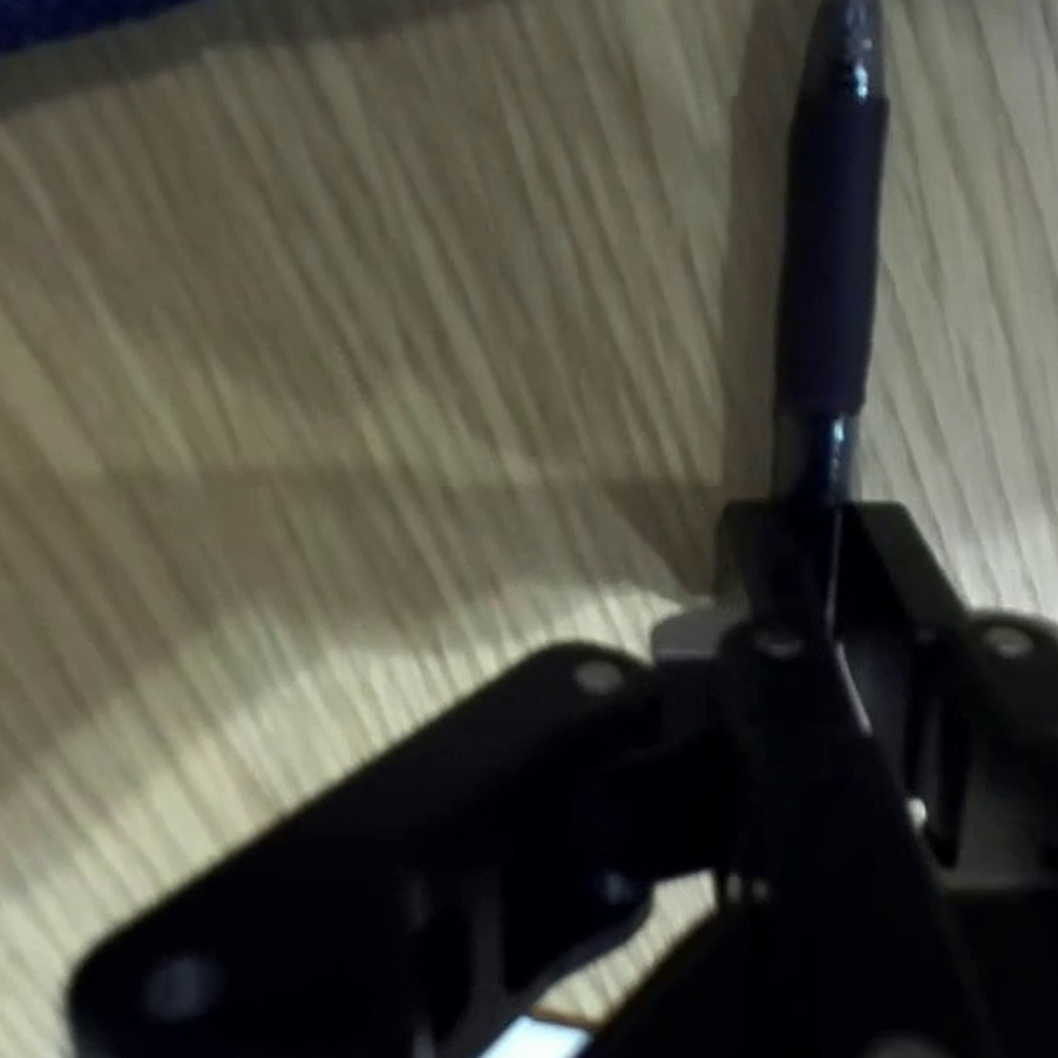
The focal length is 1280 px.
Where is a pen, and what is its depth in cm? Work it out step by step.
Location: (837, 133)
Endpoints: (785, 230), (877, 236)
Span in pixels = √((877 - 785)² + (236 - 230)²) = 92 px
Actual span ≈ 1.1 cm
Distance from the camera = focal length × actual span / span in pixels = 1280 × 1.1 / 92 = 15.3 cm
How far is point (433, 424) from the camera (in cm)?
16.3
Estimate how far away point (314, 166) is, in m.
0.15
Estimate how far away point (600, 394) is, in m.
0.16
